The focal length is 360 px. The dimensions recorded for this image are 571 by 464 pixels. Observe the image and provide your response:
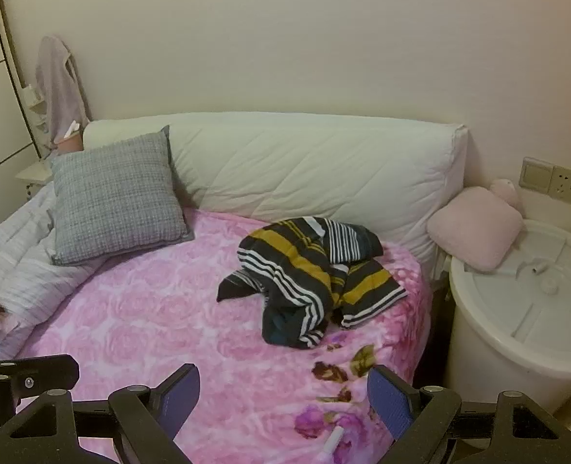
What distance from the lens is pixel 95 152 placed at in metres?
0.92

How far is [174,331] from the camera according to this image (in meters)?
0.73

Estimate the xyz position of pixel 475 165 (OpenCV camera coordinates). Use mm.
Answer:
(424, -160, 730)

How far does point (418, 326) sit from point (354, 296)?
173 mm

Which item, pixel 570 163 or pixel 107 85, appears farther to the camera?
pixel 107 85

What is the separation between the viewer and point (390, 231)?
32.09 inches

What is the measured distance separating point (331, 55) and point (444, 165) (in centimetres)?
34.9

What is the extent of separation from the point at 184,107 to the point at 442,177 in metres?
0.80

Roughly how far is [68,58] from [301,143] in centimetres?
116.6

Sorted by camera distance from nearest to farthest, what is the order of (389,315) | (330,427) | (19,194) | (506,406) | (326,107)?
1. (506,406)
2. (330,427)
3. (389,315)
4. (326,107)
5. (19,194)

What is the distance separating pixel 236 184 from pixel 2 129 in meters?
1.72

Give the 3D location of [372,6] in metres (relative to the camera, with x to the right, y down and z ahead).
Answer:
(0.185, -0.480, 0.644)

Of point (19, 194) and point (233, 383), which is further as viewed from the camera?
point (19, 194)

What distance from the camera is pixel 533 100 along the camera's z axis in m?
0.58

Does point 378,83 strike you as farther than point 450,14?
Yes

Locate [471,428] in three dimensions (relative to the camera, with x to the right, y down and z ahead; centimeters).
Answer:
(5.0, 4.9, 7.6)

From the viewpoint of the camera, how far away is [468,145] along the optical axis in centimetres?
71.8

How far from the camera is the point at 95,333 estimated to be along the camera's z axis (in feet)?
2.47

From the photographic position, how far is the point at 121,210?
0.89 meters

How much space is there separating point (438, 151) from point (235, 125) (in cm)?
51.3

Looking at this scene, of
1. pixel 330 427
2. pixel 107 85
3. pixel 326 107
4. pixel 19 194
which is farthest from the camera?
pixel 19 194

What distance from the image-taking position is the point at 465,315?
595mm

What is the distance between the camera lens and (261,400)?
565mm
